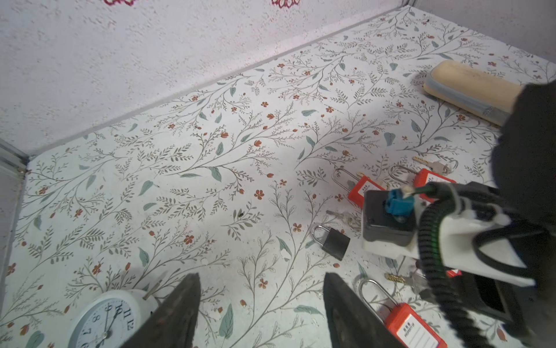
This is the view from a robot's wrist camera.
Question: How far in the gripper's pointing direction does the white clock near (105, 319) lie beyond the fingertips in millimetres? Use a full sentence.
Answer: In the pointing direction, the distance still to close between the jaws and the white clock near (105, 319) is 69 millimeters.

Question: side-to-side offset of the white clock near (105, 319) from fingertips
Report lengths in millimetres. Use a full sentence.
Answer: Taken left-right from the claw, the white clock near (105, 319) is located 176 millimeters left.

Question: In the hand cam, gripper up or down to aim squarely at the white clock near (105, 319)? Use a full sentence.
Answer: Judging by the wrist camera, the tool tip reaches alignment with the white clock near (105, 319) by moving down.

